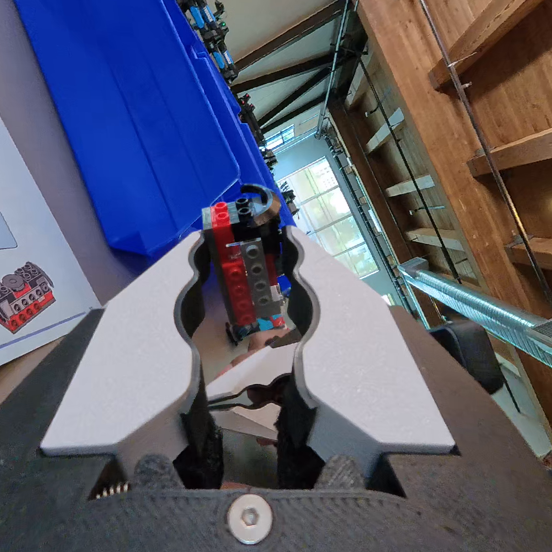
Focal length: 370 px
Query: Tell me which of the red-and-grey lego assembly seen at (244, 267) and the spot at (22, 393) is more distant from the lens.
[A] the red-and-grey lego assembly seen at (244, 267) [B] the spot at (22, 393)
Result: A
Query: How far is the spot at (23, 166) from where the picture was taken?
[A] 0.62 m [B] 1.11 m [C] 0.19 m [D] 0.34 m
Result: C
Query: For this image, determine the depth of the spot at (522, 321).
[A] 4.06 m [B] 8.84 m
Result: A
Query: Camera-wise, the spot at (159, 294) or the spot at (460, 13), which is closer?
[A] the spot at (460, 13) [B] the spot at (159, 294)
Result: B
Query: Roughly how far is the spot at (159, 294) from the red-and-grey lego assembly seen at (244, 267) in the actual scene?
[A] 0.05 m [B] 0.02 m
Result: A
Query: How far from the spot at (411, 117) is the spot at (460, 13)?
[A] 2.06 m [B] 1.14 m [C] 3.71 m
Result: B
Query: Tell me the distance from the viewpoint to the spot at (501, 273).
[A] 5.07 m [B] 9.81 m [C] 2.62 m
Result: A
Query: need distance the spot at (522, 321) to the spot at (22, 393)
[A] 2.86 m [B] 7.96 m [C] 4.77 m [D] 1.72 m
Result: C
